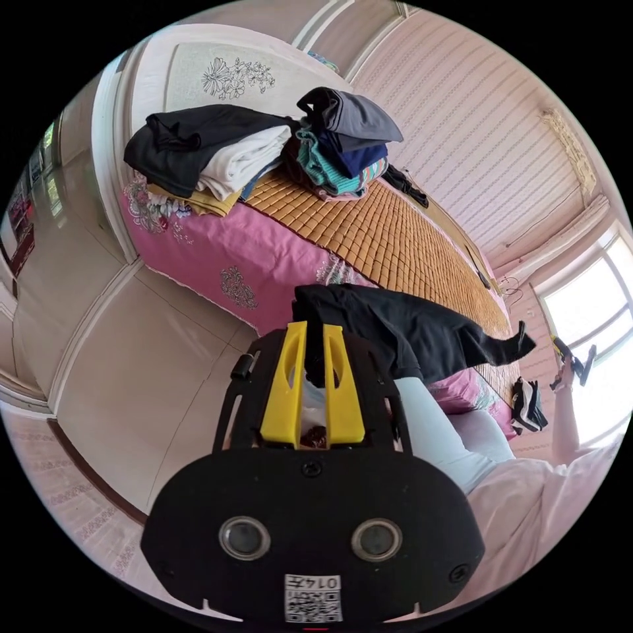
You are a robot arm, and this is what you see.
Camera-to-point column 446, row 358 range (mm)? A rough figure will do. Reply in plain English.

About 433 mm.

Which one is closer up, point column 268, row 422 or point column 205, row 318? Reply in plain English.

That's point column 268, row 422.

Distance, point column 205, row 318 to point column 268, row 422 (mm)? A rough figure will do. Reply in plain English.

About 819 mm, straight-line.

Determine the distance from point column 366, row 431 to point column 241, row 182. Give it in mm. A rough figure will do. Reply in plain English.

roughly 436 mm

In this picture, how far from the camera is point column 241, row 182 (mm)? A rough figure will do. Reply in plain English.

Its depth is about 295 mm.

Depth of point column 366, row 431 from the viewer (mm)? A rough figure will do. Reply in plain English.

The depth is 62 mm.

